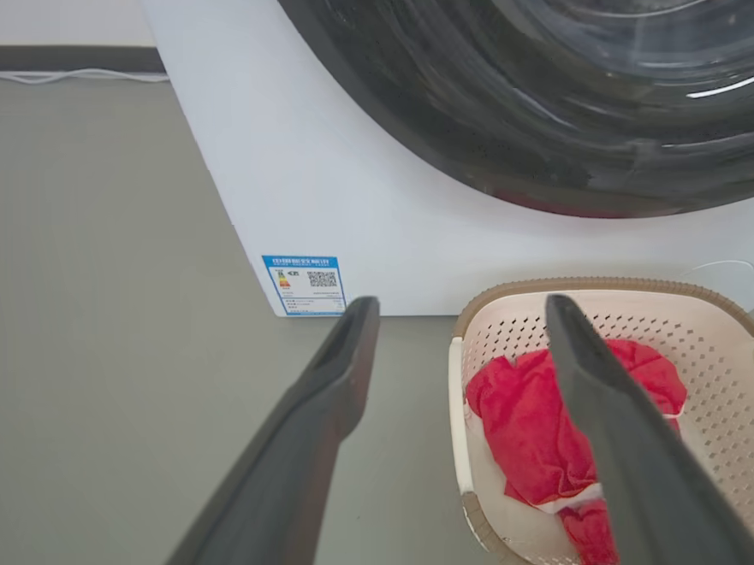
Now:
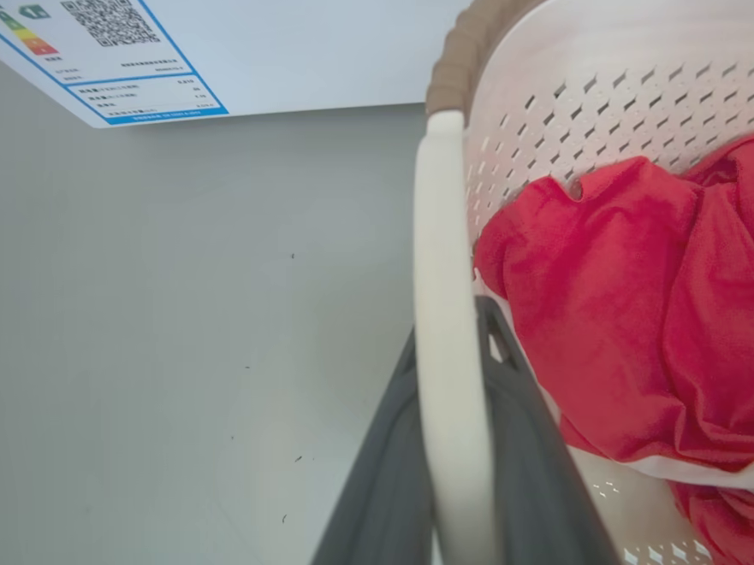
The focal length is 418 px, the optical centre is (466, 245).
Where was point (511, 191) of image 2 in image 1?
[485, 361]
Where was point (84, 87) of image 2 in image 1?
[289, 299]
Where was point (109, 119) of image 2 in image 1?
[288, 313]
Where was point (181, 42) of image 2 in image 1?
[345, 287]
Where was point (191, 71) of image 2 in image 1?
[342, 297]
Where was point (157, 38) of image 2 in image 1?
[336, 285]
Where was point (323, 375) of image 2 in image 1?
[377, 456]
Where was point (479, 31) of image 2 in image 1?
[468, 305]
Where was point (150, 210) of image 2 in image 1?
[291, 359]
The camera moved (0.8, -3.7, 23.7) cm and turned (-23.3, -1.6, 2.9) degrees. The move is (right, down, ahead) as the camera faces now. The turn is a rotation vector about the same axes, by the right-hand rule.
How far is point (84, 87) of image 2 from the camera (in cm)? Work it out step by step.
In image 1: (289, 299)
Lens distortion: too large to triangulate
Estimated depth ≈ 19.1 cm
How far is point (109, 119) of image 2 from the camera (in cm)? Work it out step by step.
In image 1: (288, 313)
Lens distortion: too large to triangulate
Estimated depth ≈ 21.7 cm
